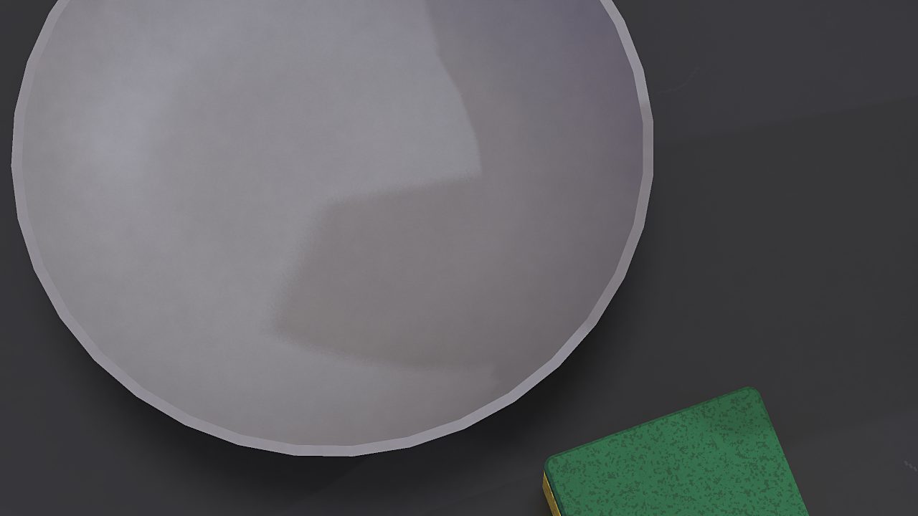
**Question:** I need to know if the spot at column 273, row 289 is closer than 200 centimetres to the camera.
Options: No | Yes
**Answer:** Yes

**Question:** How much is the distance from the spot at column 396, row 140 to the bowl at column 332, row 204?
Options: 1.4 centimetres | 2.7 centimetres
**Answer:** 2.7 centimetres

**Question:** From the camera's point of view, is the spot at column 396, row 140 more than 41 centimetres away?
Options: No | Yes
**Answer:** Yes

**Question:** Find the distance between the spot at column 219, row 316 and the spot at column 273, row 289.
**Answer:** 1.8 centimetres

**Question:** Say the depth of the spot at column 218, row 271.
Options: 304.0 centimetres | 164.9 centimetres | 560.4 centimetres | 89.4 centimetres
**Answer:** 89.4 centimetres

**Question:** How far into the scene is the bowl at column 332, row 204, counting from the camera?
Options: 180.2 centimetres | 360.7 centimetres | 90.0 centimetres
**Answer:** 90.0 centimetres

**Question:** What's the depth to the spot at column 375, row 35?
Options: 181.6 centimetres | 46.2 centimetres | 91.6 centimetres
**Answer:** 91.6 centimetres

